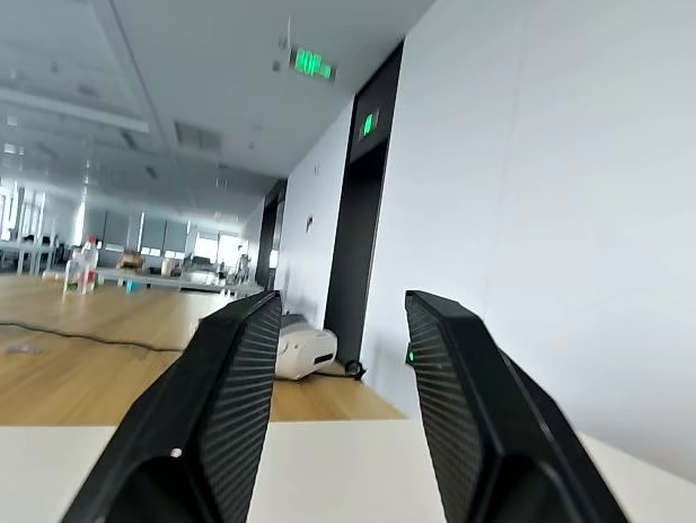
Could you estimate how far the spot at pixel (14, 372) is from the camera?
459 millimetres
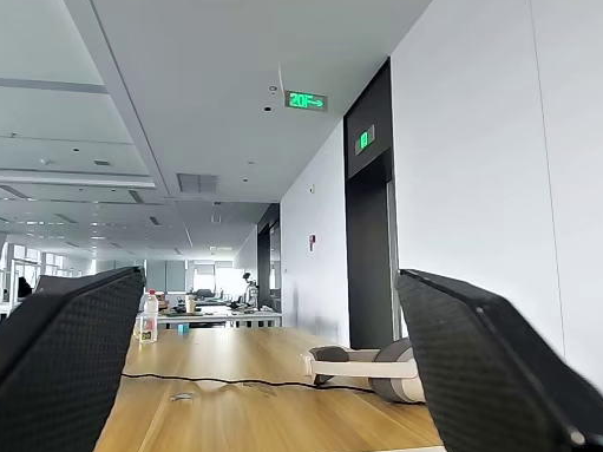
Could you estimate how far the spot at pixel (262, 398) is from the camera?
630 millimetres
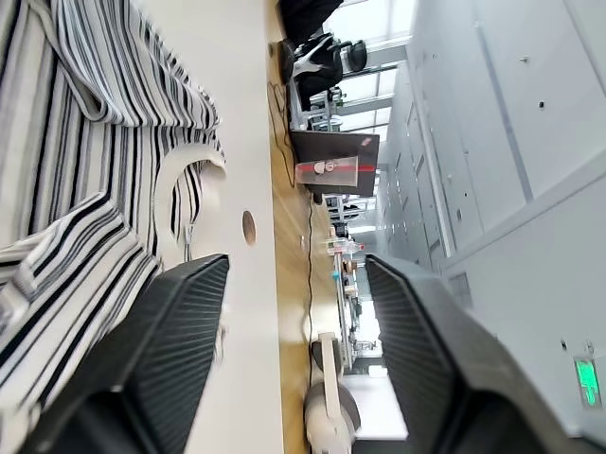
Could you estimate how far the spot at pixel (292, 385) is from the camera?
521 millimetres
